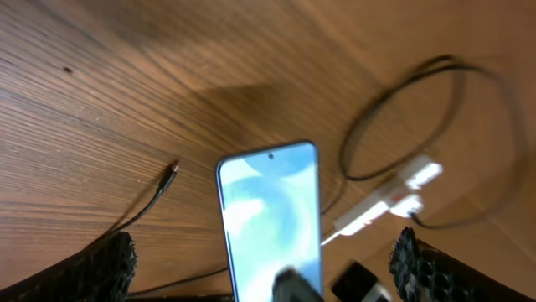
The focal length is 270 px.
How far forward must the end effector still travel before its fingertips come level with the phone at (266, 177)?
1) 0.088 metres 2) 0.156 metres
1)

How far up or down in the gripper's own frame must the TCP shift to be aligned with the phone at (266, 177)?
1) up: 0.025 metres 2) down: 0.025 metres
2)

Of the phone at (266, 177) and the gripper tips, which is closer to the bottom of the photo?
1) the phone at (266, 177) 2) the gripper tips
2)

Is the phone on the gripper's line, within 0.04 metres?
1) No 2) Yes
2)

